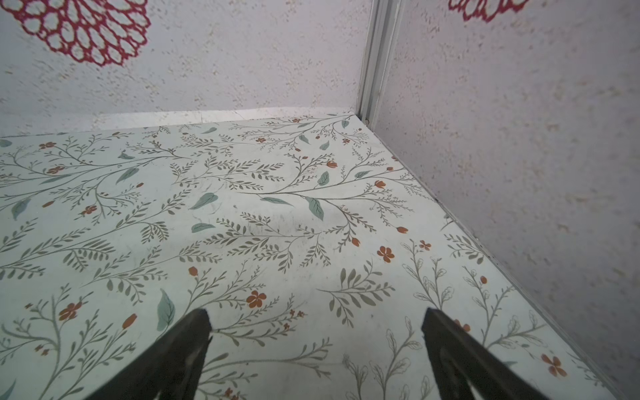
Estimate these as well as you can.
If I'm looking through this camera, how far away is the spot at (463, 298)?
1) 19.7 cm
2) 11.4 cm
1
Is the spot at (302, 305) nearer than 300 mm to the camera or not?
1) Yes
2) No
1
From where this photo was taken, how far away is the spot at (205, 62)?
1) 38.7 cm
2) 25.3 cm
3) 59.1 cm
1
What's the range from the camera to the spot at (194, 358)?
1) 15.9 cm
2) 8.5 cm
2
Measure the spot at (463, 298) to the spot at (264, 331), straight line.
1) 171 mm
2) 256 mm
1
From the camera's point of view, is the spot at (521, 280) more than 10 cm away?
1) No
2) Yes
2
